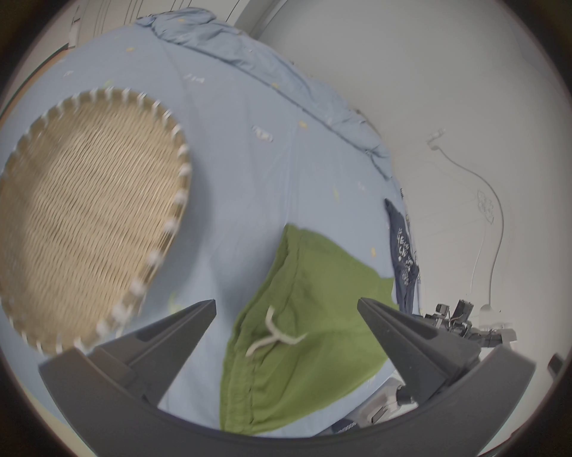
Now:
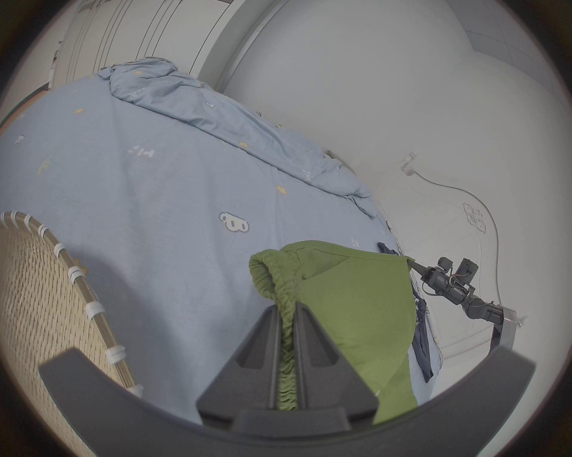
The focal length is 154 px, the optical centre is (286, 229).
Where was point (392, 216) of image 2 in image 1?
[408, 185]
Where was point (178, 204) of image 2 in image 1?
[223, 114]
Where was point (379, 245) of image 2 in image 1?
[386, 201]
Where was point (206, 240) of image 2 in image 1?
[242, 138]
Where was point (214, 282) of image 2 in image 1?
[244, 163]
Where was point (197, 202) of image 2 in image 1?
[237, 115]
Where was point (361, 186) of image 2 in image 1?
[381, 145]
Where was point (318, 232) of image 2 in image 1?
[329, 163]
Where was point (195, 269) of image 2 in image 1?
[232, 152]
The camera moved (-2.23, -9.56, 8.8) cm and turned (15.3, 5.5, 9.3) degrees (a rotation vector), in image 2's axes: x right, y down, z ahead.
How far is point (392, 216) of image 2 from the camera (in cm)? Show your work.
In image 1: (408, 185)
Lens distortion: too large to triangulate
Depth ≈ 104.5 cm
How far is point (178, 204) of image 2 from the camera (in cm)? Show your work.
In image 1: (223, 114)
Lens distortion: too large to triangulate
Depth ≈ 19.5 cm
